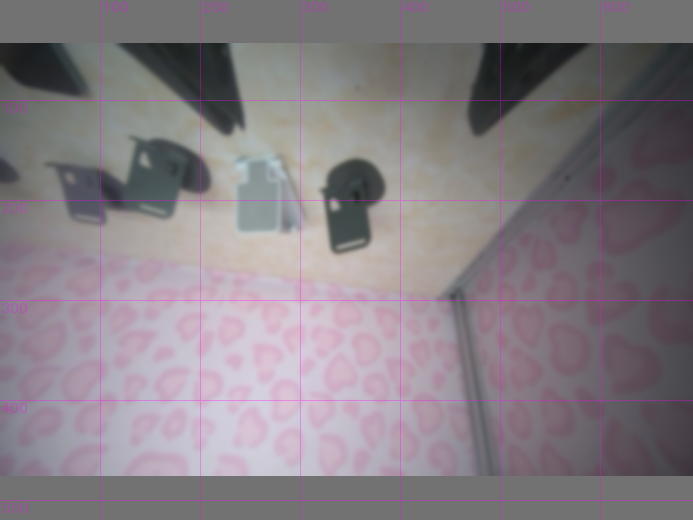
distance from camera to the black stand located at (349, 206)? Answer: About 0.31 m
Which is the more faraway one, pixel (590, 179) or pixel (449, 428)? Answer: Pixel (449, 428)
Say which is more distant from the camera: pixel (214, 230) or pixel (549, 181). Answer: Pixel (214, 230)
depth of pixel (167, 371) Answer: About 0.50 m
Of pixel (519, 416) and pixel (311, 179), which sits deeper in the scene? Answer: Pixel (519, 416)
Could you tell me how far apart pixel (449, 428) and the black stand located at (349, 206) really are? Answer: About 0.49 m
